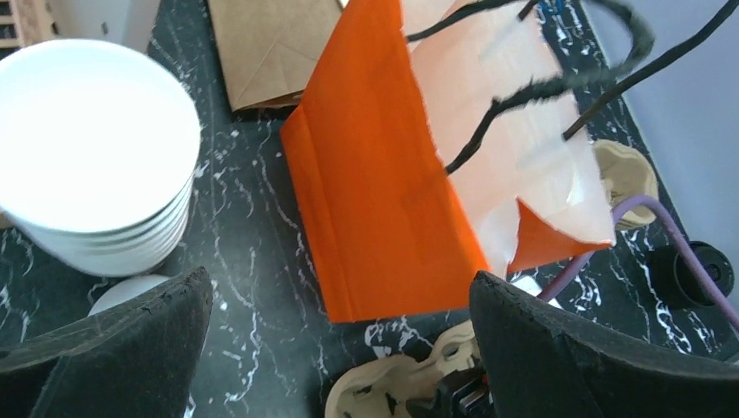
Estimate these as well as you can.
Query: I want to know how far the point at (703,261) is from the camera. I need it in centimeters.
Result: 58.0
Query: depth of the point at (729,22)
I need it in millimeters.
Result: 610
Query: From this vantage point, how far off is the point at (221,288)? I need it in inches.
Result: 15.5
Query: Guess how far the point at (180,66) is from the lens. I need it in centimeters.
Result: 43.5
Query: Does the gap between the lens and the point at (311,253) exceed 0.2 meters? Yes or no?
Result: Yes.
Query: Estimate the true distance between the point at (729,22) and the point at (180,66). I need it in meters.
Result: 0.706
